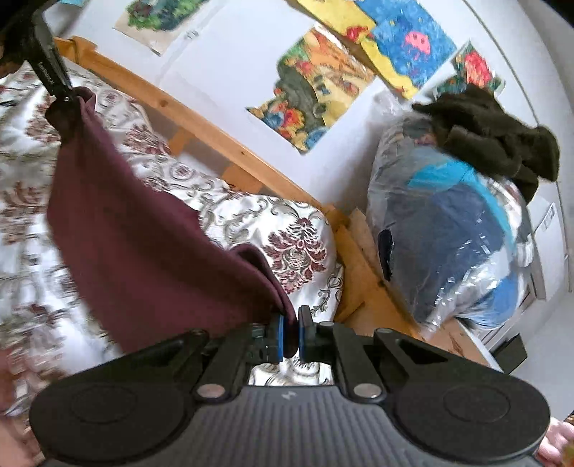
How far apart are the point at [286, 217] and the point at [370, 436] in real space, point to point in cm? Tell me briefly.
~62.2cm

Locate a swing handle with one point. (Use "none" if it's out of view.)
none

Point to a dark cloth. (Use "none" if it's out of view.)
[495, 140]

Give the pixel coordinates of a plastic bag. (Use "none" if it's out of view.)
[448, 252]

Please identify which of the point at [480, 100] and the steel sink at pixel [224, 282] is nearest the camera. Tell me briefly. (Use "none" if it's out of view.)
none

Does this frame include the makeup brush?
no

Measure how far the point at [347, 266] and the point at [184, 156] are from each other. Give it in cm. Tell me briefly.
My estimate is 55.2cm.

